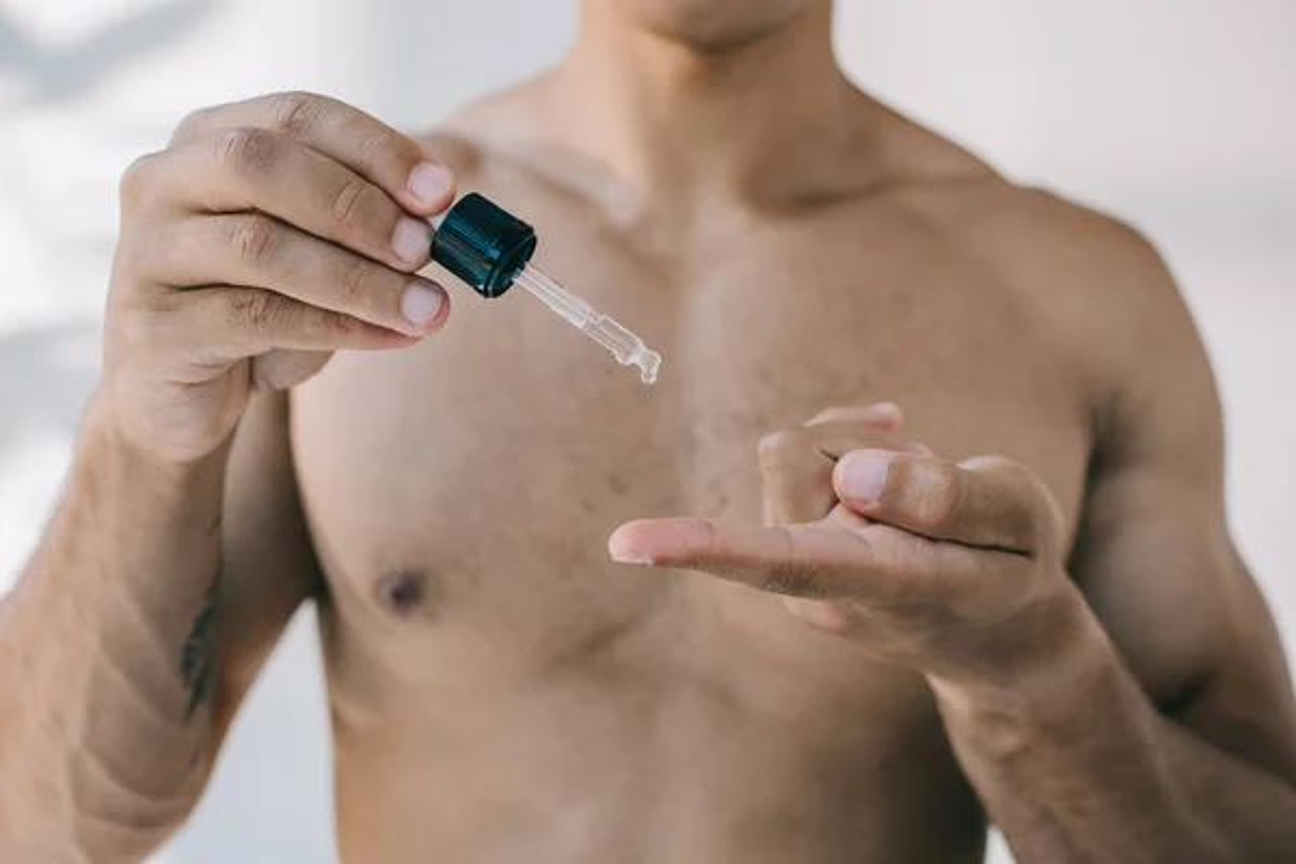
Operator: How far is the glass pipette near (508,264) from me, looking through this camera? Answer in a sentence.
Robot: The glass pipette near (508,264) is at a depth of 54.2 cm.
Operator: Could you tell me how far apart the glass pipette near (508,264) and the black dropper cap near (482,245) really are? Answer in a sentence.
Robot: The Euclidean distance from the glass pipette near (508,264) to the black dropper cap near (482,245) measures 0.8 cm.
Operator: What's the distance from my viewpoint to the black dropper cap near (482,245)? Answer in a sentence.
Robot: The black dropper cap near (482,245) has a depth from the camera of 53.8 cm.
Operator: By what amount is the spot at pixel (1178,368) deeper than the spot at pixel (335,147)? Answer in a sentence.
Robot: Behind the spot at pixel (335,147), at a greater camera distance, sits the spot at pixel (1178,368), by 21.8 cm.
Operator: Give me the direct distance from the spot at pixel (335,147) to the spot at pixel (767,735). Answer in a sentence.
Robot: From the spot at pixel (335,147) to the spot at pixel (767,735) it is 24.4 cm.
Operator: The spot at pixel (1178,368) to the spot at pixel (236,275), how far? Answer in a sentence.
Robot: The spot at pixel (236,275) lies at a distance from the spot at pixel (1178,368) of about 33.6 cm.
